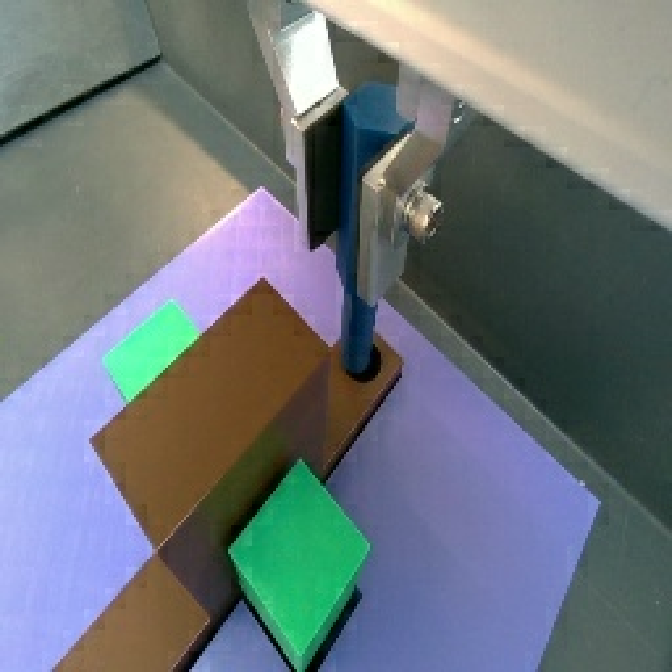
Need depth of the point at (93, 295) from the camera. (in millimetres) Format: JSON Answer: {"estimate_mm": 286}
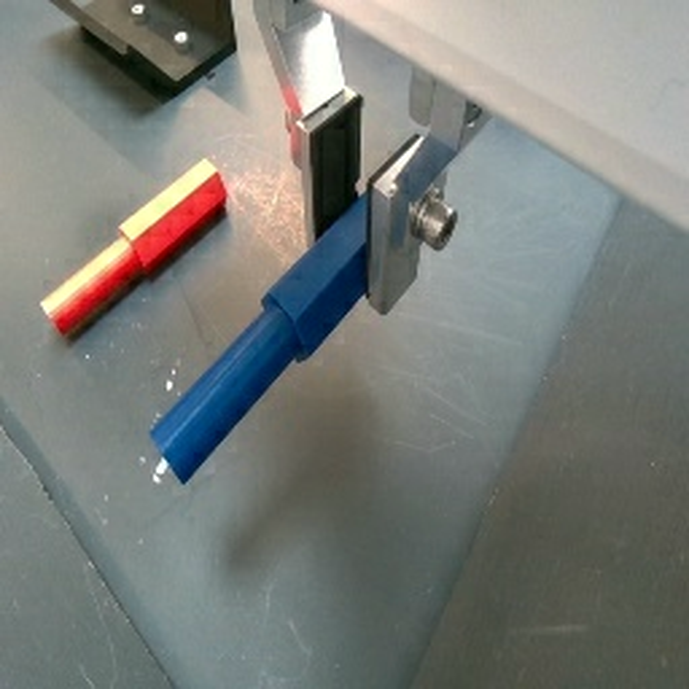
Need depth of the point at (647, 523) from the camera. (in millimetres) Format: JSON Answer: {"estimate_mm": 122}
